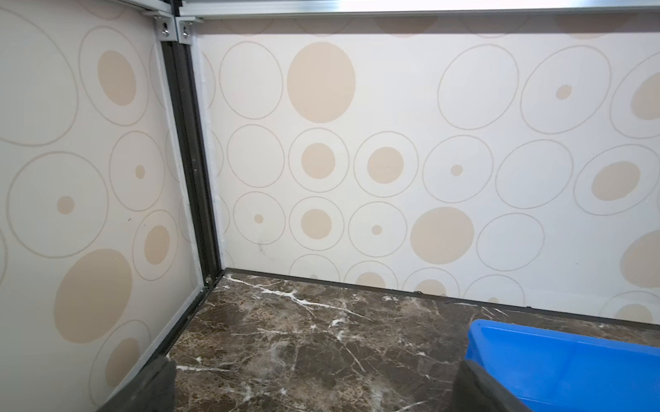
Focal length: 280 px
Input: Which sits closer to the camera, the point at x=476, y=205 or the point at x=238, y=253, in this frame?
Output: the point at x=476, y=205
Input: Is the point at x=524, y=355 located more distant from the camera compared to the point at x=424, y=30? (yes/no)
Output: no
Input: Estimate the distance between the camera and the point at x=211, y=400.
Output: 31.9 cm
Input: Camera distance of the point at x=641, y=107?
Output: 41.0 cm
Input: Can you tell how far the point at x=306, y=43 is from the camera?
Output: 41.7 cm
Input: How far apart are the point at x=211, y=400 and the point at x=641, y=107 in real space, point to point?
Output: 66.1 cm
